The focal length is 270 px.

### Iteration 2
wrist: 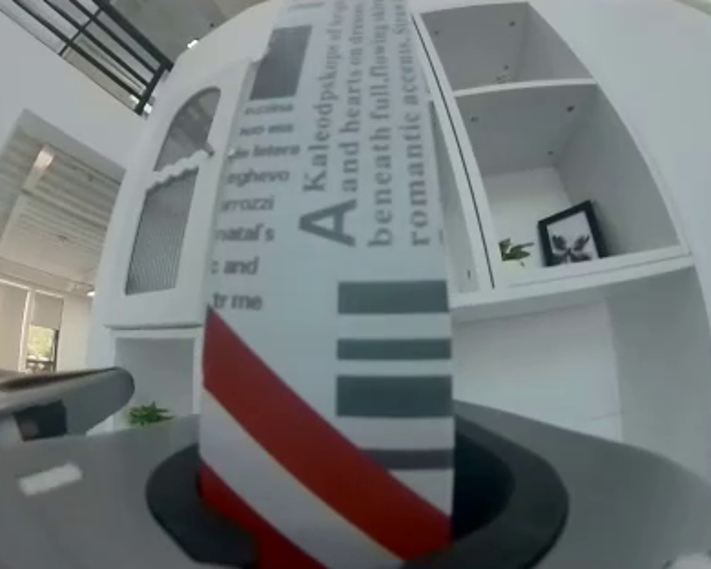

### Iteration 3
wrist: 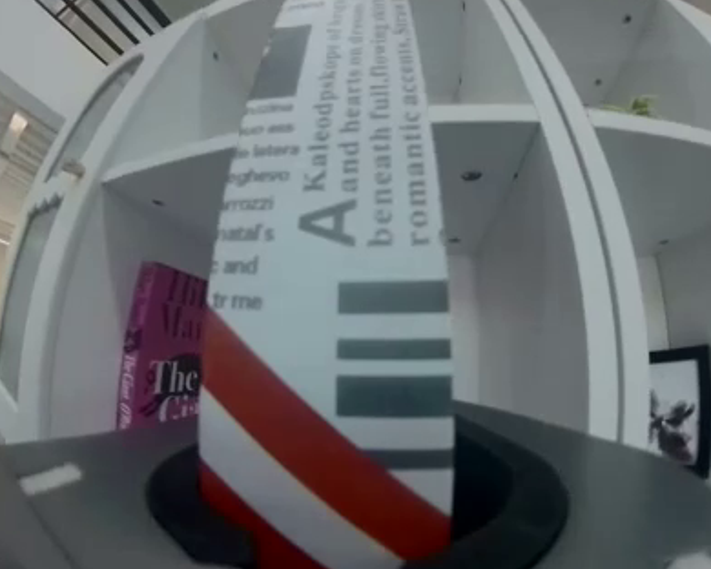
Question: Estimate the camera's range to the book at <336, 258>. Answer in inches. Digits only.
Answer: 2.3

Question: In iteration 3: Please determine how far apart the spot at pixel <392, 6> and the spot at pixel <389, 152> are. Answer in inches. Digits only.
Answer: 3.3

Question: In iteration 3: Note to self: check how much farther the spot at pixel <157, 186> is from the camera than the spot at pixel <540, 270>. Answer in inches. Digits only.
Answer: 3.1

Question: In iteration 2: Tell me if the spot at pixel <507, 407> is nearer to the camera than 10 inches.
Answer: Nope

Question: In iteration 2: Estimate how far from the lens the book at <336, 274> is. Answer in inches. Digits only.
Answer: 2.4

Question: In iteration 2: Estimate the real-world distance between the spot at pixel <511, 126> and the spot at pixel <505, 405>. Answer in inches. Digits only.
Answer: 20.2

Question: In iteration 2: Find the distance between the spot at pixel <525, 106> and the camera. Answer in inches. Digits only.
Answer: 14.3

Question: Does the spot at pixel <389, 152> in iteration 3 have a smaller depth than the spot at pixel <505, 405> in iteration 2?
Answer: Yep

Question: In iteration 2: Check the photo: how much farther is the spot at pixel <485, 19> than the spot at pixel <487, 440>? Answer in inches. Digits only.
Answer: 13.9

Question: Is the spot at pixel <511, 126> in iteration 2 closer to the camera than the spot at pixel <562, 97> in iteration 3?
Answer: Nope

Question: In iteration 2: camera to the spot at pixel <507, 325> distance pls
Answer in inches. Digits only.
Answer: 19.0

